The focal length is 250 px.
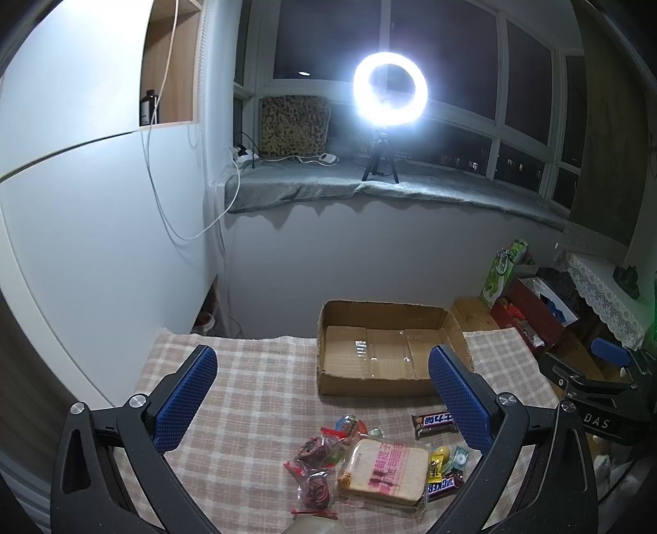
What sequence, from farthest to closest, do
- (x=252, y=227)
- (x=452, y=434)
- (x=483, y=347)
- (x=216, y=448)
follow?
1. (x=252, y=227)
2. (x=483, y=347)
3. (x=452, y=434)
4. (x=216, y=448)

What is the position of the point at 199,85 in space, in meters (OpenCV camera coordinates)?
(-0.353, -0.536, 0.507)

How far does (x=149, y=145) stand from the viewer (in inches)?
14.03

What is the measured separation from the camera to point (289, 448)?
29.1cm

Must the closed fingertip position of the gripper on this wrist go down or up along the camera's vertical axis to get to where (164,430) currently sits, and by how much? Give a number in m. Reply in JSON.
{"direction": "down", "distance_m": 0.016}

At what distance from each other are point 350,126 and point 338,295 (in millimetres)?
937

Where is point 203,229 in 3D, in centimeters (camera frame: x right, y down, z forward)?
(-36.7, -13.4, 70.7)

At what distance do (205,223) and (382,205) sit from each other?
0.558 meters

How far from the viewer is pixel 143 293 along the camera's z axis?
39.6cm

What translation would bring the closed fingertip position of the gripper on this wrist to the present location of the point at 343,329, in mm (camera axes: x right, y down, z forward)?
(38, 76, 361)

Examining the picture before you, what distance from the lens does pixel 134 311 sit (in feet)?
1.179

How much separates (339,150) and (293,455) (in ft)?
4.431

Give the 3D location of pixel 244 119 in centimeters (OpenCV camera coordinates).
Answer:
(-43.6, -83.9, 115.1)

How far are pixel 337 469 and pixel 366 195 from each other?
704 millimetres

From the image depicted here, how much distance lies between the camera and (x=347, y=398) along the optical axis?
0.369 meters

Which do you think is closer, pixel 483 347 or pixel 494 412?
pixel 494 412

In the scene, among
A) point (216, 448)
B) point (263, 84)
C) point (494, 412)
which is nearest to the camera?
point (494, 412)

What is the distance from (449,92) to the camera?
1157 millimetres

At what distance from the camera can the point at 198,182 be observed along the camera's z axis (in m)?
0.629

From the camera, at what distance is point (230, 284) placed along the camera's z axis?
893 millimetres

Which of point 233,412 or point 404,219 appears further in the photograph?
point 404,219

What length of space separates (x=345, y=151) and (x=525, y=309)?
3.872 ft

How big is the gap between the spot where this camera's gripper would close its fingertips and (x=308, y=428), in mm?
272

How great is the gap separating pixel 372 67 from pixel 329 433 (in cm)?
94.1

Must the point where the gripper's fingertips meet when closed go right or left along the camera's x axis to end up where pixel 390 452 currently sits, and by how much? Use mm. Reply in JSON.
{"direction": "right", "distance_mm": 85}

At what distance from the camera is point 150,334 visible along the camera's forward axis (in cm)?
41.1

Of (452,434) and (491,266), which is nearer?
(452,434)
